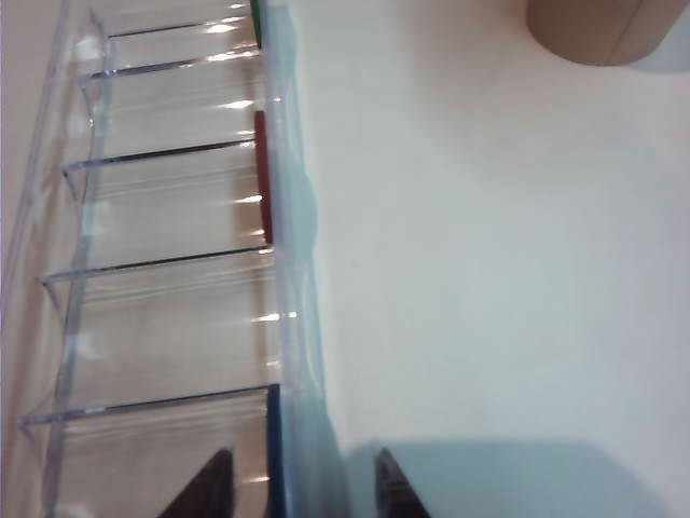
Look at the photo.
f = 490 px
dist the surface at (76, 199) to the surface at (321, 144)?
0.090 m

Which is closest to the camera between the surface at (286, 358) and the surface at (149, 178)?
the surface at (286, 358)

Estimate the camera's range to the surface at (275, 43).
0.205 m

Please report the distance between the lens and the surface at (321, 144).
0.179 m

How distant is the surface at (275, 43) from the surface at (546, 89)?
0.110 m

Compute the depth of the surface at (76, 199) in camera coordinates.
0.176 m

